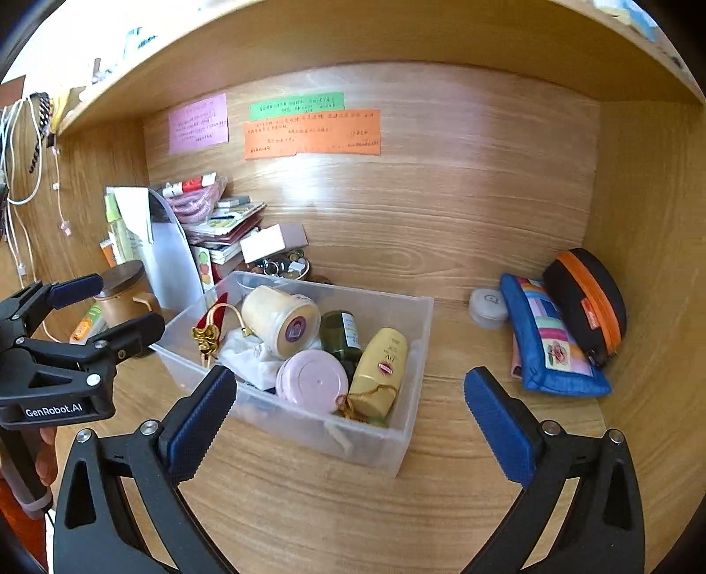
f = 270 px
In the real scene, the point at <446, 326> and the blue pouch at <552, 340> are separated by 6.1 inches, point to point.
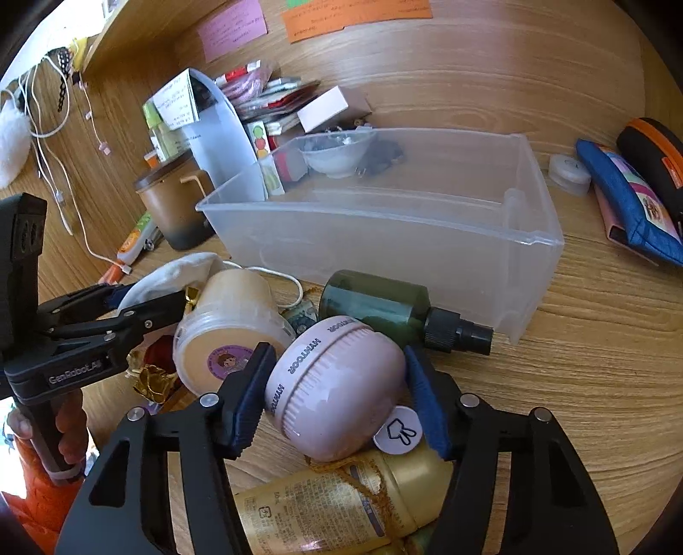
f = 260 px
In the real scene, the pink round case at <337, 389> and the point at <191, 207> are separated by 11.5 inches, point to point.
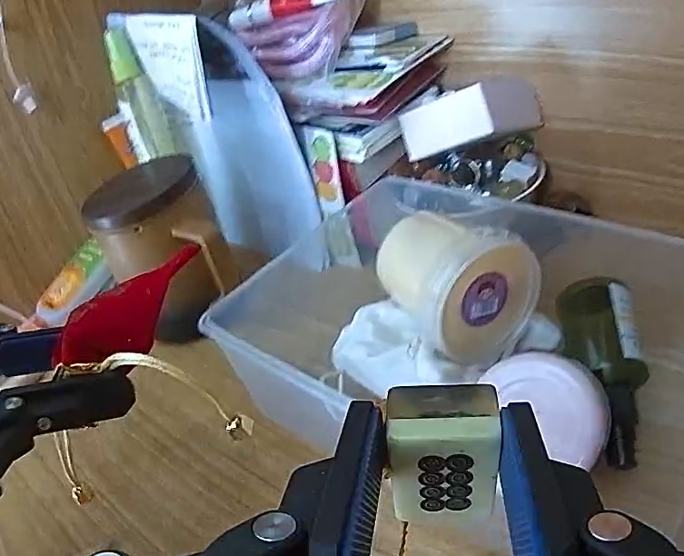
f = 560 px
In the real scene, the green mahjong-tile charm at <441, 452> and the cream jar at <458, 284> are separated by 5.8 inches, point to point.
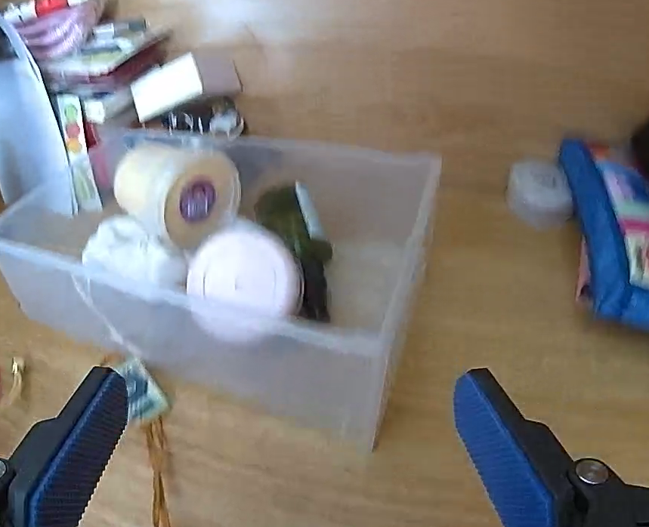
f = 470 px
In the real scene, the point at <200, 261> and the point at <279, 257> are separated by 1.7 inches, point to point.
